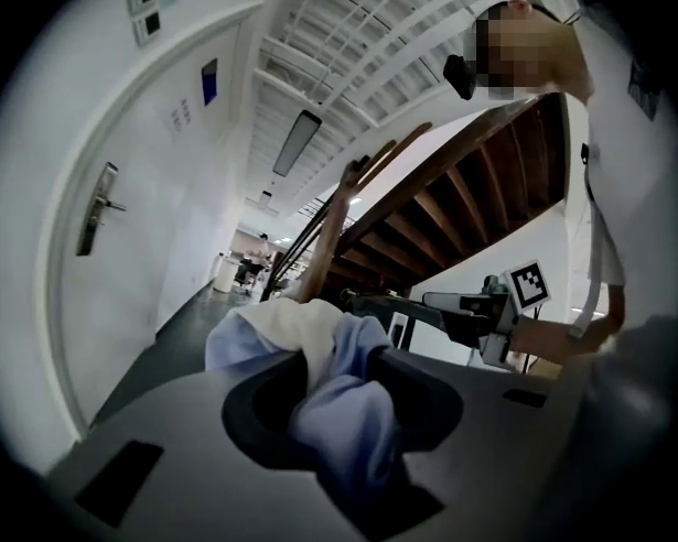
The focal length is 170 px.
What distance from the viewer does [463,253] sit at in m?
1.58

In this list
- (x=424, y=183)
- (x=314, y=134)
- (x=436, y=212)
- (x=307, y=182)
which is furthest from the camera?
(x=307, y=182)

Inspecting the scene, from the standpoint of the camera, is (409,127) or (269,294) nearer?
(409,127)

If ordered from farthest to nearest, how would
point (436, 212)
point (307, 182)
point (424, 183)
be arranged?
point (307, 182) → point (436, 212) → point (424, 183)

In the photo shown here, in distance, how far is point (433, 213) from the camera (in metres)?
1.15

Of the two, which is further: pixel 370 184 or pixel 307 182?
pixel 307 182

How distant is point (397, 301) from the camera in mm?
847

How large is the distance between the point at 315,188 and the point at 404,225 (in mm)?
1801

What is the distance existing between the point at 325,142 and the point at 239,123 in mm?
964

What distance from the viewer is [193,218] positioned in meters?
1.22

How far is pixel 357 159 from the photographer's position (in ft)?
5.03

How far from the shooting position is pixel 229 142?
1.18 m

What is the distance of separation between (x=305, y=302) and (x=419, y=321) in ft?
3.33

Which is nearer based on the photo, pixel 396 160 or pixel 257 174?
pixel 396 160

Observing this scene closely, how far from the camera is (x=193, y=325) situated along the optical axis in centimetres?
148.2

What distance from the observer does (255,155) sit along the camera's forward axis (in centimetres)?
212.2

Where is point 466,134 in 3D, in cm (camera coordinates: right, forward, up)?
(79.1, 68.7, 82.6)

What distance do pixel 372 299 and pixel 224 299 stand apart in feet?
9.89

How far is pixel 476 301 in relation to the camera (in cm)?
20.2

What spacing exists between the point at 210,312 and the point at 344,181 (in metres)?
2.48

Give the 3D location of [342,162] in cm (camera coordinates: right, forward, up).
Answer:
(4.4, 174.9, 128.8)

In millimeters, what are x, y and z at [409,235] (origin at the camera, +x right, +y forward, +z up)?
(609, 1353, 307)

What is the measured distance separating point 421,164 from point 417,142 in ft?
1.00
